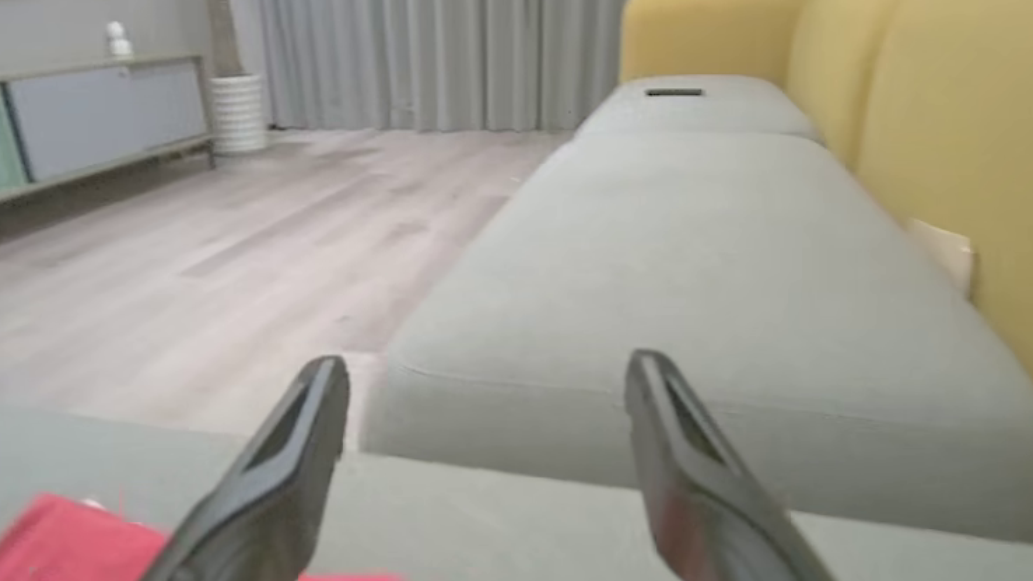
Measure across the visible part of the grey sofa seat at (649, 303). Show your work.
Actual size ≈ 51.3 cm
Edge pixels: (447, 276), (1009, 353)
Apparent size = √((1009 − 447)² + (353 − 276)²) = 567 px
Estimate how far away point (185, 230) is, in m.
2.203
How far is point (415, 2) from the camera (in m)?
3.641
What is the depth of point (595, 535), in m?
0.341
